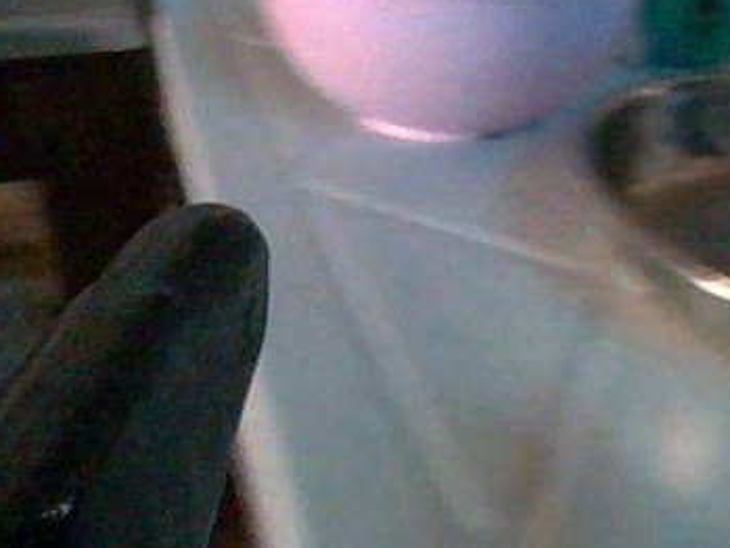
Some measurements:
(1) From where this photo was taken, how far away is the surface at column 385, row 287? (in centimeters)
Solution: 23.9 cm
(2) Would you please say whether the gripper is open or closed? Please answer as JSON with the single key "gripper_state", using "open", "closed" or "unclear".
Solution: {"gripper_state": "unclear"}
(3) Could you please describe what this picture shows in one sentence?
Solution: This blurry close-up shows a dark, rounded finger-like shape at the lower left beside a pale surface, with a rounded pink and purple object at the top, a shiny metallic object at the right and a bit of green in the upper right corner.
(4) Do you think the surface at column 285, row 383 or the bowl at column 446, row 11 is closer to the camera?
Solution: the surface at column 285, row 383
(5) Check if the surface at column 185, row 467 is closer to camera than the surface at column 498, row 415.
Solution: yes
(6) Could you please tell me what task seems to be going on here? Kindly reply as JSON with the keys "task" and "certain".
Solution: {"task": "unclear; possibly handling items on a pale surface", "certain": false}
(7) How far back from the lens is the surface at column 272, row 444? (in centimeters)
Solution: 19.5 cm
